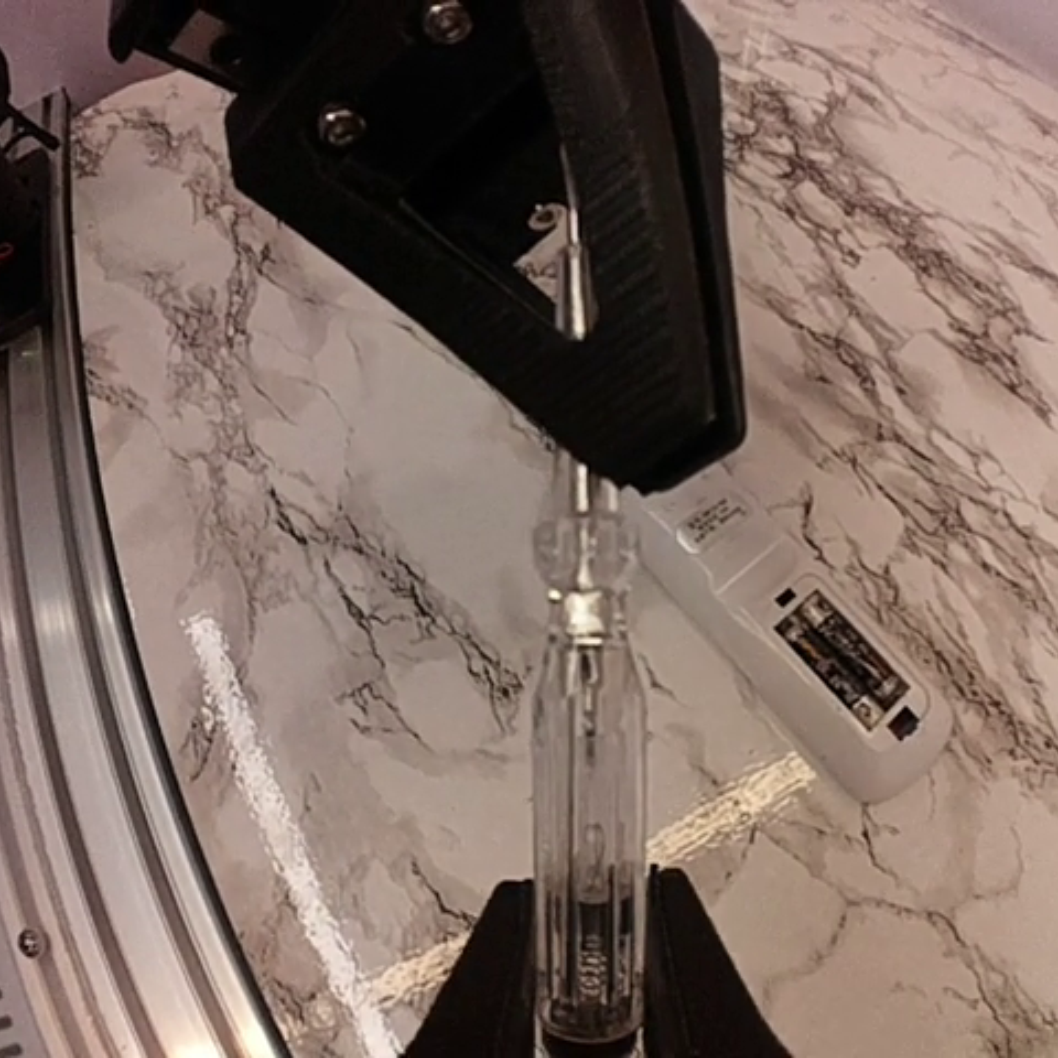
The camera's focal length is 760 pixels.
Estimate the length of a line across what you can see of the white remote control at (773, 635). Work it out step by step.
Actual size ≈ 4.1 cm
Edge pixels: (739, 667), (832, 583)
Apparent size = √((832 − 739)² + (667 − 583)²) = 125 px
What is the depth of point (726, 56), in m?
0.44
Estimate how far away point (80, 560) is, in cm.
26.4
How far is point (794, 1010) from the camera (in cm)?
19.5
